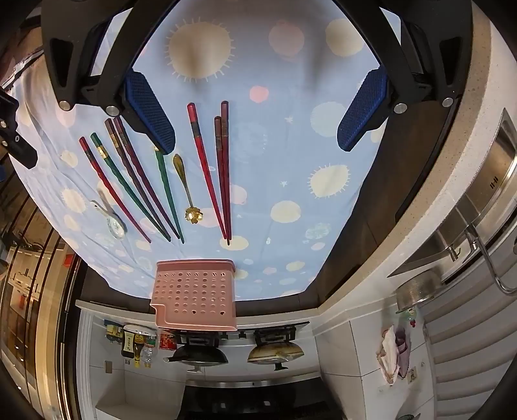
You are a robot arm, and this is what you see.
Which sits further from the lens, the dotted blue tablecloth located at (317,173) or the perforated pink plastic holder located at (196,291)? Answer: the perforated pink plastic holder
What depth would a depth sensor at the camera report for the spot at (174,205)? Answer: 288 millimeters
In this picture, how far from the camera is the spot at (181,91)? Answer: 169 millimeters
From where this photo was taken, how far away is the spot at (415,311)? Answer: 689 millimeters
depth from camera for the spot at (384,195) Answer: 407 millimeters
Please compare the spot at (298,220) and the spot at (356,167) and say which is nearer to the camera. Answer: the spot at (356,167)
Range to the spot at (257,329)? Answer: 837 millimeters
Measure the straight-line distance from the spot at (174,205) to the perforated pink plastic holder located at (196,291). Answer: 190 millimeters
